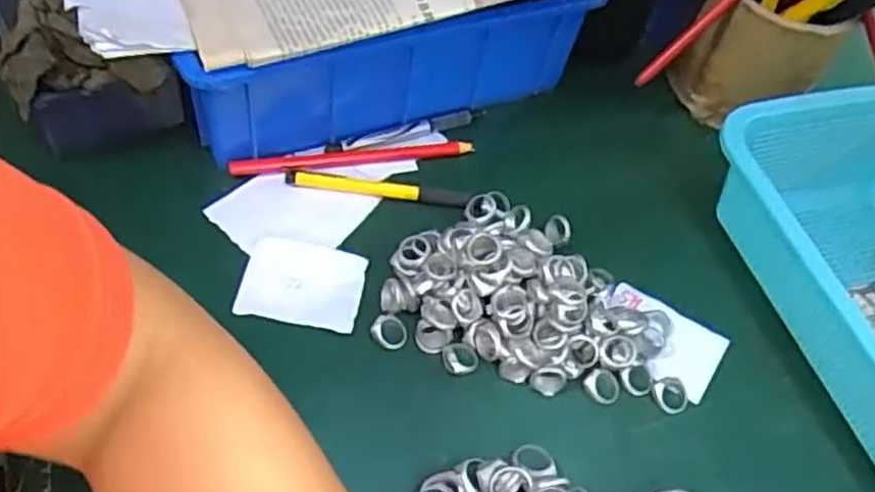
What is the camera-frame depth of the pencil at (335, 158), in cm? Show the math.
Edges: (227, 170), (472, 146)
True span across the line of sight ≈ 17.0 cm
Span in pixels = √((472 − 227)² + (170 − 146)²) = 246 px
Focal length ≈ 710 px
Distance = focal length × true span ÷ span in pixels = 710 × 17.0 ÷ 246 = 49.1 cm
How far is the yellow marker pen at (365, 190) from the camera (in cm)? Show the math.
Edges: (284, 175), (468, 202)
True span across the line of sight ≈ 12.4 cm
Span in pixels = √((468 − 284)² + (202 − 175)²) = 186 px
Distance = focal length × true span ÷ span in pixels = 710 × 12.4 ÷ 186 = 47.3 cm
